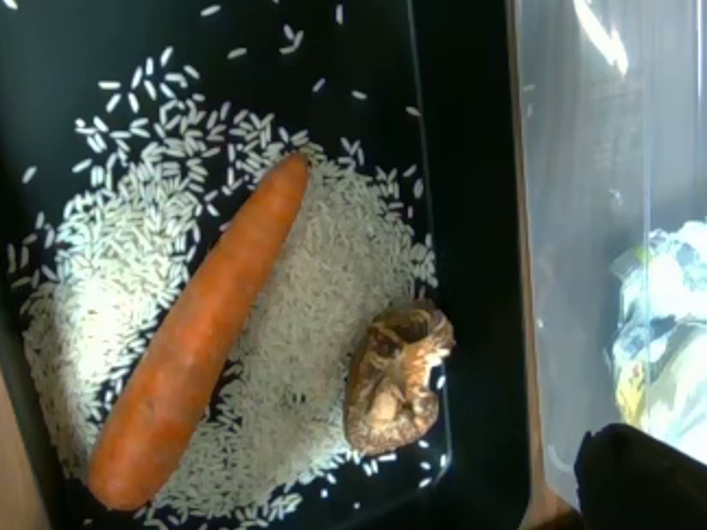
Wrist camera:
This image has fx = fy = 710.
Estimate depth: the surface at (583, 217).
approximately 349 millimetres

Of the surface at (317, 1) and the surface at (496, 408), which sits deeper in the scene?
the surface at (496, 408)

Depth to the surface at (701, 308), please.
approximately 357 millimetres

